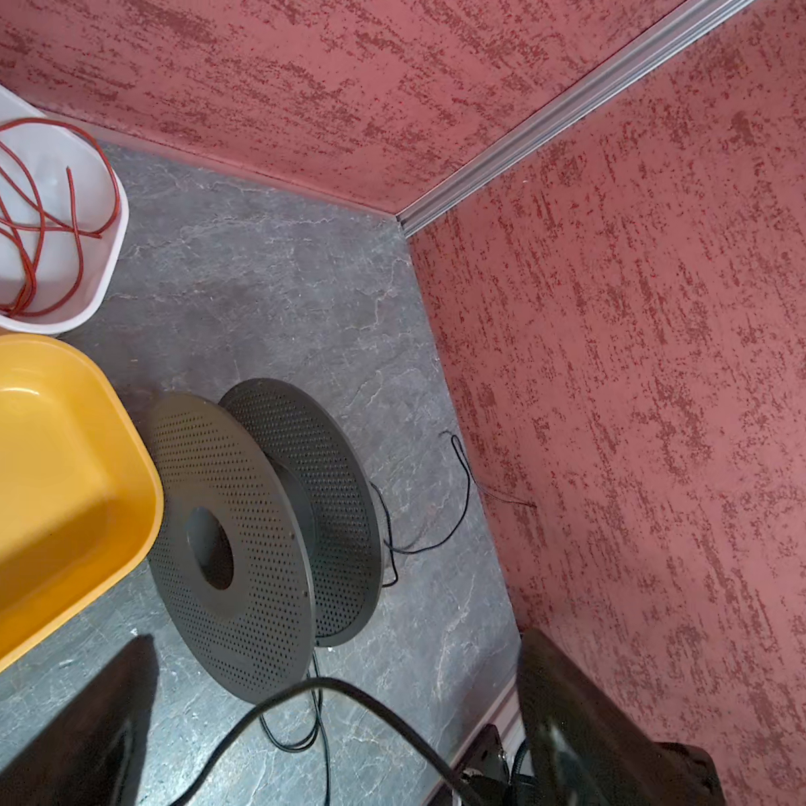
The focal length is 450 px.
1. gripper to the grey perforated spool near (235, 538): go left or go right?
For the grey perforated spool near (235, 538), it's left.
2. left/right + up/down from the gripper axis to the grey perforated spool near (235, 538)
You'd move 6.0 cm to the left and 11.0 cm down.
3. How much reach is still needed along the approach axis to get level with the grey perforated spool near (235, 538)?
15.6 cm.
